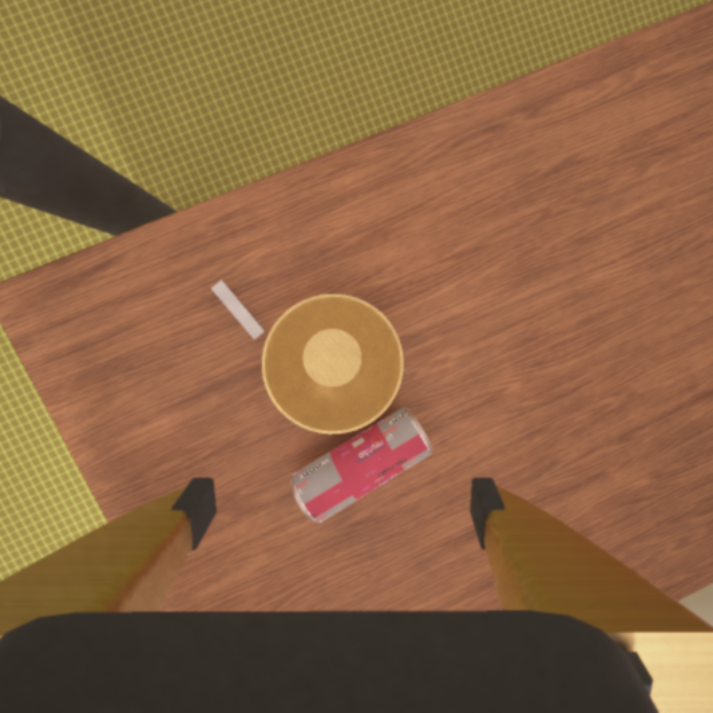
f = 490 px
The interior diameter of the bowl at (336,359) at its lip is 11.9 centimeters.
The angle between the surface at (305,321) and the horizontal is 52 deg.
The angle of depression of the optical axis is 83 deg.
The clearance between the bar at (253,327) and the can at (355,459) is 13.1 centimeters.
